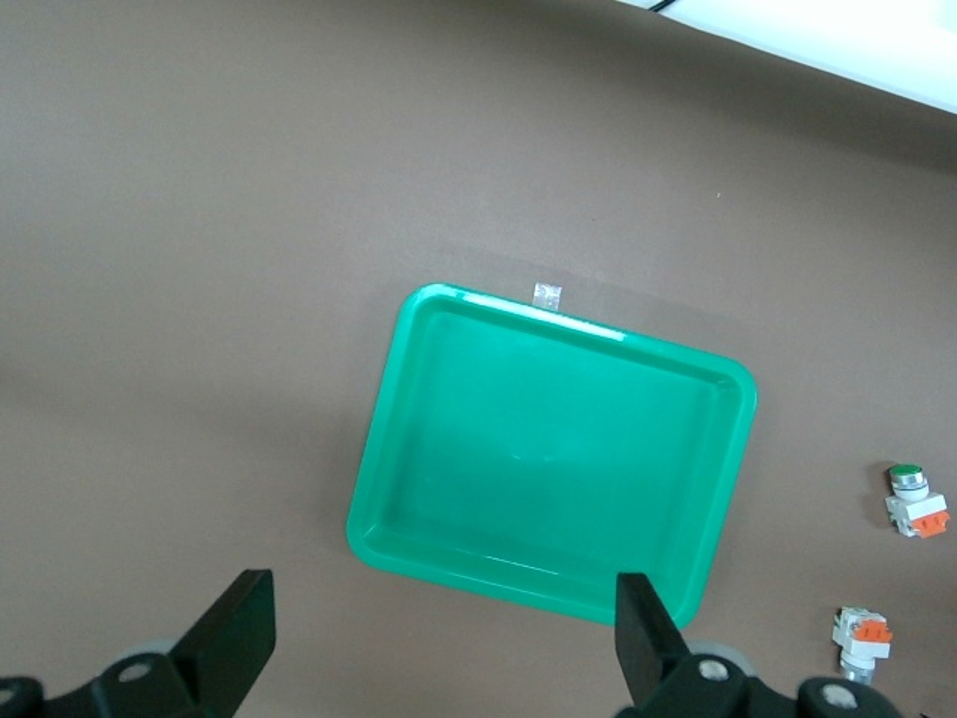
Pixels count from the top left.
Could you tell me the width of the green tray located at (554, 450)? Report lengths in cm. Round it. 33 cm
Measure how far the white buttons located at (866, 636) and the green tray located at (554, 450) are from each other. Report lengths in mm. 342 mm
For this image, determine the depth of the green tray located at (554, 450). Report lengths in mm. 551 mm
